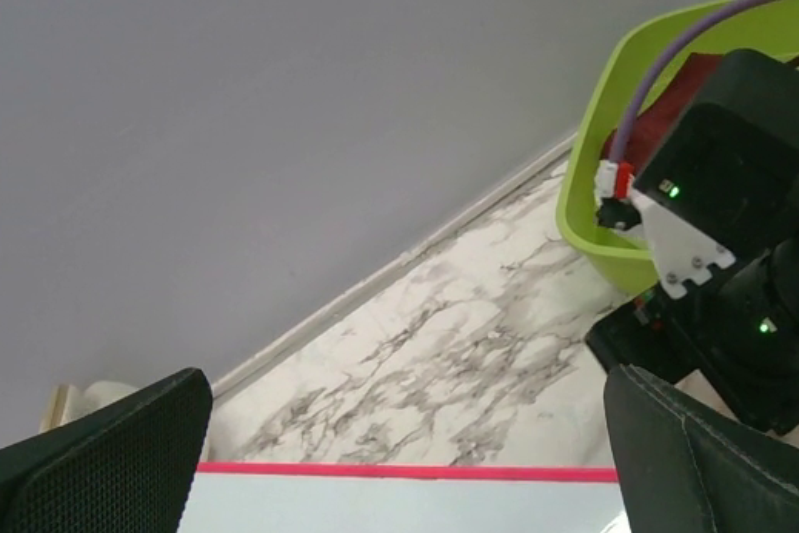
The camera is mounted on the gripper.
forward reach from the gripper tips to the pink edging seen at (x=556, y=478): 4.5 centimetres.
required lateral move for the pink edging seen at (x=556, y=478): Right.
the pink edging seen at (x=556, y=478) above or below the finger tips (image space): Below.
